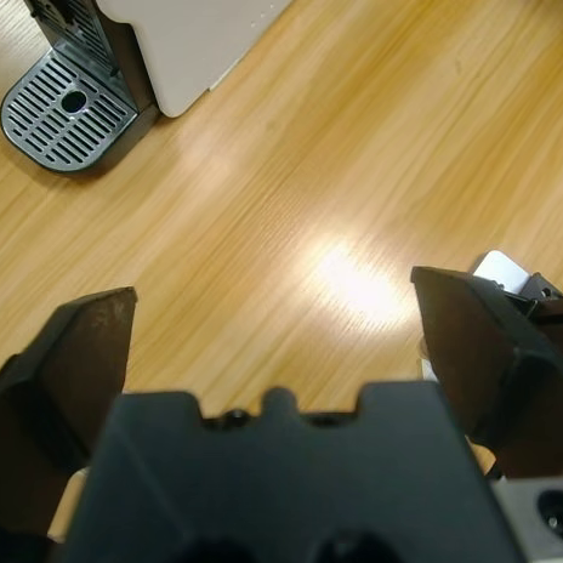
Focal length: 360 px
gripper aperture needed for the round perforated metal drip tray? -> Approx. 83 mm.
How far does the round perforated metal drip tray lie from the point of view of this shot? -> Approx. 266 mm.
